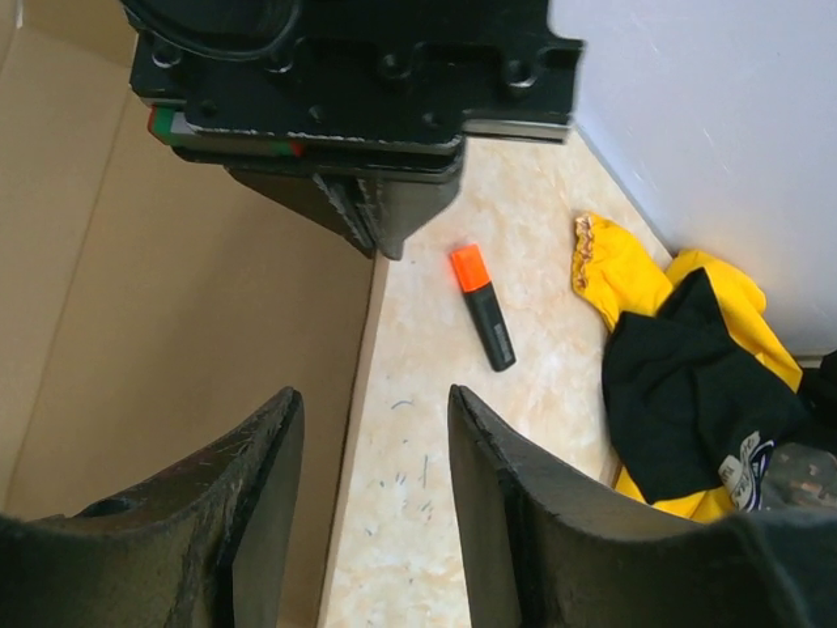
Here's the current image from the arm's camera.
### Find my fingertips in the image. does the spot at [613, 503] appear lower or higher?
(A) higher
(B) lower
(B) lower

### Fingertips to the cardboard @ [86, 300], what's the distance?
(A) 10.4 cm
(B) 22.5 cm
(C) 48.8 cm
(B) 22.5 cm

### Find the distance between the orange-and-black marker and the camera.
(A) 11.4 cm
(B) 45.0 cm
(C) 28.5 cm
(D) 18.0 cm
(B) 45.0 cm

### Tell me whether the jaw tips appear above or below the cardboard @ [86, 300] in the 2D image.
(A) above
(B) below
(B) below

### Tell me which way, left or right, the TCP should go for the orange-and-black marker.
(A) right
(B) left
(A) right

